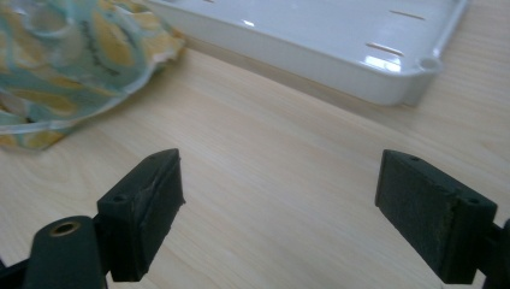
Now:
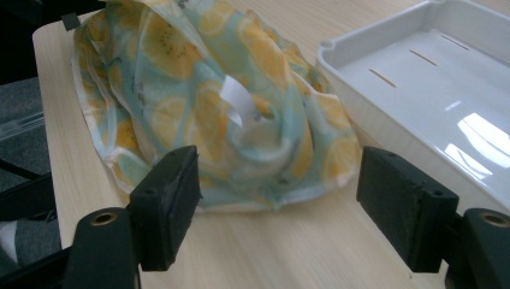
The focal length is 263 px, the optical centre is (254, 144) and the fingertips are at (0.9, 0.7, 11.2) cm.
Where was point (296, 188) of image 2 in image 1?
[134, 80]
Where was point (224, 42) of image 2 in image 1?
out of view
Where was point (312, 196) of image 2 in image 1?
[147, 81]
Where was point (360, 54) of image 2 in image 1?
out of view
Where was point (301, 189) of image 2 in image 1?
[138, 80]
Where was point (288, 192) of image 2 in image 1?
[127, 84]
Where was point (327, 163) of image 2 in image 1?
[144, 50]
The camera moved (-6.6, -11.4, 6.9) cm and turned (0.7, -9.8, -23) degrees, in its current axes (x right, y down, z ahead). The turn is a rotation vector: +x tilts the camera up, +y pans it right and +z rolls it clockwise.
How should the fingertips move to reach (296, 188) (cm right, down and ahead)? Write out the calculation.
Match in image 1: (134, 80)
Lens distortion: small
Corrected for the turn = (134, 80) rotated by (-0.7, 9.8, 23) degrees = (215, 56)
Shift in y = 56 - 188 = -132 px
Pixels from centre = 56 - 144 = -88 px
Depth = (focal length * move down - pixels from centre * move ahead) / shift = (263 * (-11.4) - (-88) * 6.9) / (-132) = (-2998.2 - (-607.2)) / (-132) = -2391 / (-132) = 18.1 cm
Right of the camera = (x - centre x) * depth / focal length = (296 - 254) * 18.1 / 263 = 2.9 cm
Down from the camera = (y - centre y) * depth / focal length = (188 - 144) * 18.1 / 263 = 3.0 cm
From the fingertips = (right, down, depth) - fingertips = (2.9, 3.0, 18.1) - (0.9, 0.7, 11.2) = (2.0, 2.3, 6.9) cm
Is that point where the fingertips would close? no
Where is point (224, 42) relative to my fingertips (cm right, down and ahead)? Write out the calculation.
Match in image 1: out of view, so can't triangulate
Estimated depth ≈ 16.9 cm
Right of the camera = (x - centre x) * depth / focal length = (224 - 254) * 16.9 / 263 = -1.9 cm
Down from the camera = (y - centre y) * depth / focal length = (42 - 144) * 16.9 / 263 = -6.6 cm
From the fingertips = (right, down, depth) - fingertips = (-1.9, -6.6, 16.9) - (0.9, 0.7, 11.2) = (-2.8, -7.3, 5.7) cm
Is that point where the fingertips would close? no
